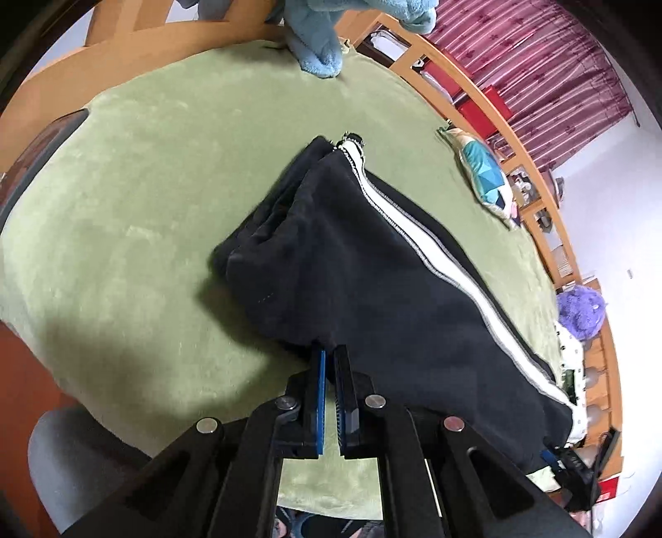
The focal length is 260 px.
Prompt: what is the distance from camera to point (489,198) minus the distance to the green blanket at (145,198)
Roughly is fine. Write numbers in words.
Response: forty-five centimetres

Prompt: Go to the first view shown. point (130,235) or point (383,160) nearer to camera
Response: point (130,235)

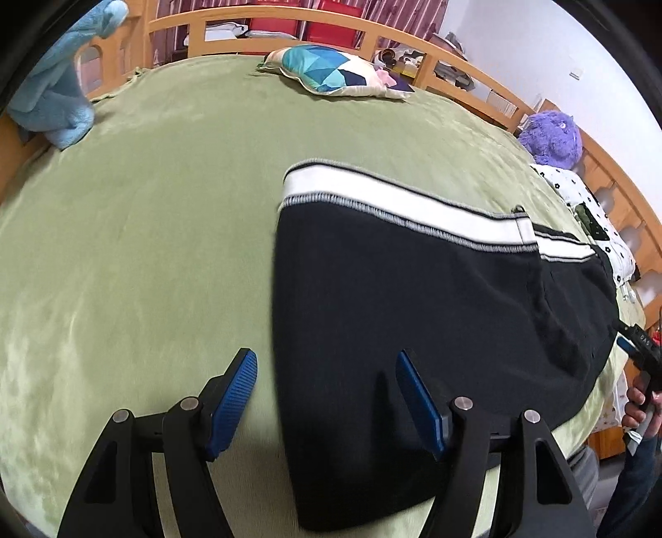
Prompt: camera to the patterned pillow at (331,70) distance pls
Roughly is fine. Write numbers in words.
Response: forty-one centimetres

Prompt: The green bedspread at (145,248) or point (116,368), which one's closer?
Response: point (116,368)

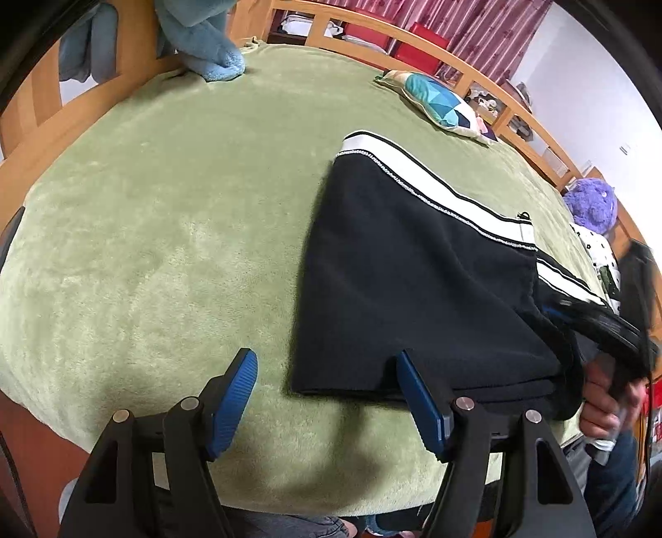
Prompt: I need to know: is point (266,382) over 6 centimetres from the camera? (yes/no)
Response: yes

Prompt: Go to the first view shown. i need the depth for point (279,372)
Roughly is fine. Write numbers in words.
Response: fourteen centimetres

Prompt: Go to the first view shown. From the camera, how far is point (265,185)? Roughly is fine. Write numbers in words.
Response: nineteen centimetres

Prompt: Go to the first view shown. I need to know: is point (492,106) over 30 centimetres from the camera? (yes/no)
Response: yes

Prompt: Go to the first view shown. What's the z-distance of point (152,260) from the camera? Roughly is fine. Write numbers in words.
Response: twelve centimetres

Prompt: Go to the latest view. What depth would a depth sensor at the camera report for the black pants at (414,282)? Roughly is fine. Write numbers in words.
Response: eighteen centimetres

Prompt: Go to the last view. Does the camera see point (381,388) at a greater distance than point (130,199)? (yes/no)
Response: no

